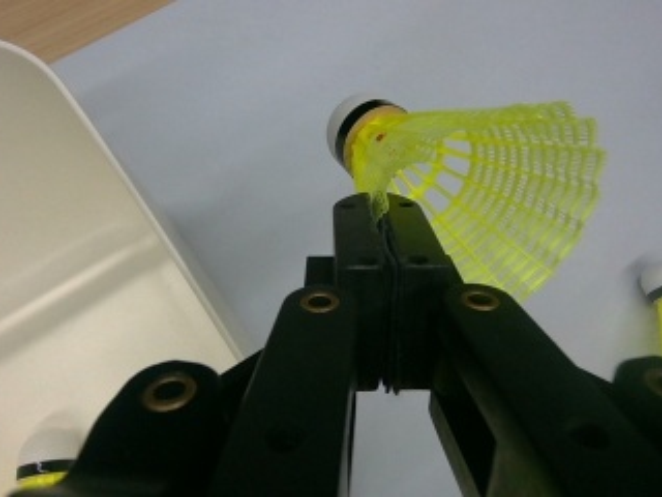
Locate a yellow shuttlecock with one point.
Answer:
(483, 187)

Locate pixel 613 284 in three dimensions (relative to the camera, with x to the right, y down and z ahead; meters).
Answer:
(0.191, 0.025, 0.297)

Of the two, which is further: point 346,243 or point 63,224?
point 63,224

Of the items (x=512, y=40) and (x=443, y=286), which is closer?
(x=443, y=286)

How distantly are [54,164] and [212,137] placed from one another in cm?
10.8

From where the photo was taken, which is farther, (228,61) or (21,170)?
(228,61)

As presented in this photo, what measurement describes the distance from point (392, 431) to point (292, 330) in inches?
8.67

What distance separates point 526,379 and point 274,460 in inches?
1.37

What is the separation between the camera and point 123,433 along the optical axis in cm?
5.5

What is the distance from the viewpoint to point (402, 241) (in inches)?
3.76

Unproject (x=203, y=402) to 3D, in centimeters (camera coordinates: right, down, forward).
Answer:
(-1.7, 2.1, 6.1)

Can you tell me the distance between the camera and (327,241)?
0.290 metres

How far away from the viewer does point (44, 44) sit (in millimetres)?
312

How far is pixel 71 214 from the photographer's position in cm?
25.0

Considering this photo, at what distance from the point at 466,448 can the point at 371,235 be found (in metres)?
0.046

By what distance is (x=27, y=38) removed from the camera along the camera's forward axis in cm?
31.5

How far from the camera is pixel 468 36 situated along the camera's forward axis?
0.333m

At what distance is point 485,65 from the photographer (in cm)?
32.9
